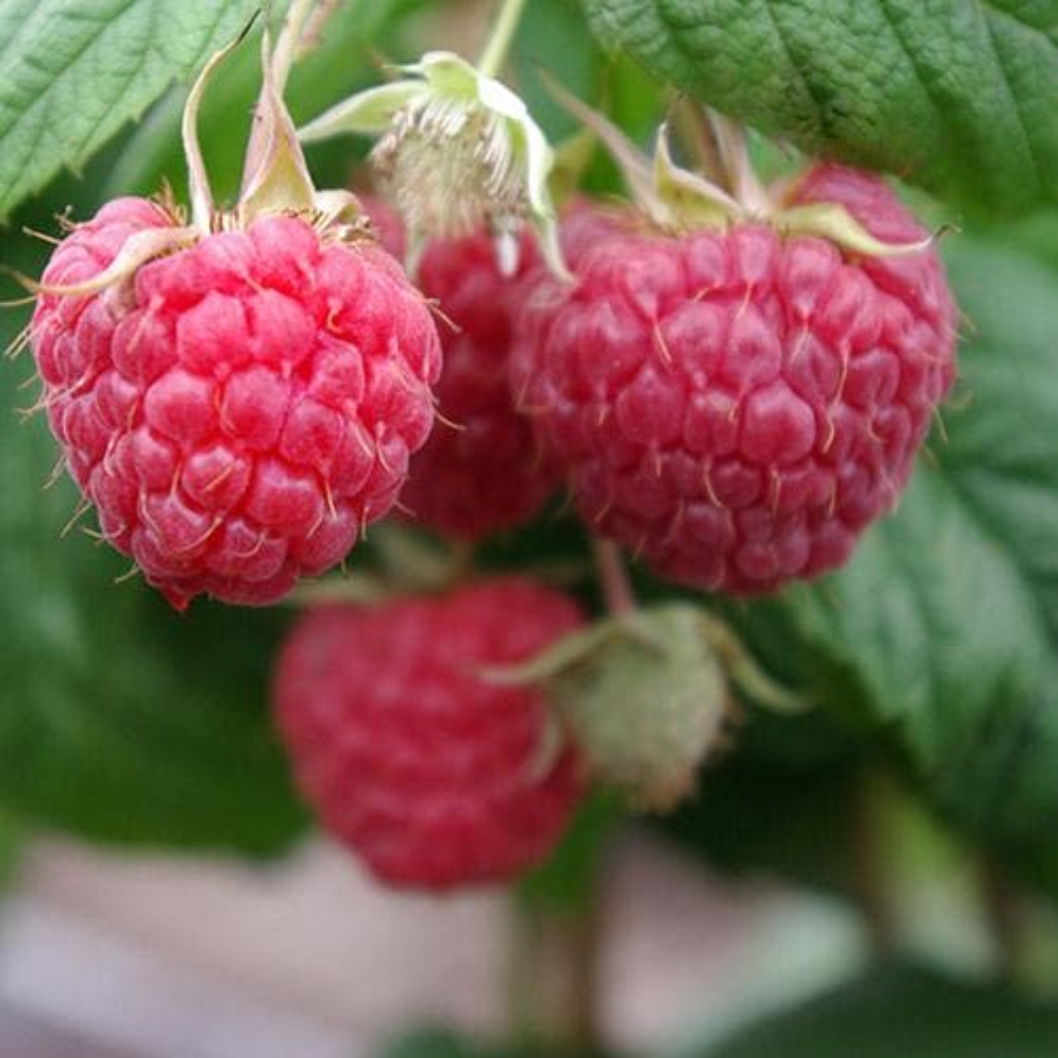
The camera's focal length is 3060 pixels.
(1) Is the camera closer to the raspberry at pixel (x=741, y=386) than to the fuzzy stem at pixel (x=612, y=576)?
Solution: yep
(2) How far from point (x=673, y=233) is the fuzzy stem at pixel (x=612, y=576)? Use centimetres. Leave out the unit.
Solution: 3.0
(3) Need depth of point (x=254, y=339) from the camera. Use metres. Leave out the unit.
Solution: 0.132
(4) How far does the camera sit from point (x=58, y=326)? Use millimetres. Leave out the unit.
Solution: 134
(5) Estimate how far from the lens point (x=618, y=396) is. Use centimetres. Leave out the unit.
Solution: 14.4
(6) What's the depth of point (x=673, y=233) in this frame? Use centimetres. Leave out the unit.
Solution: 14.6
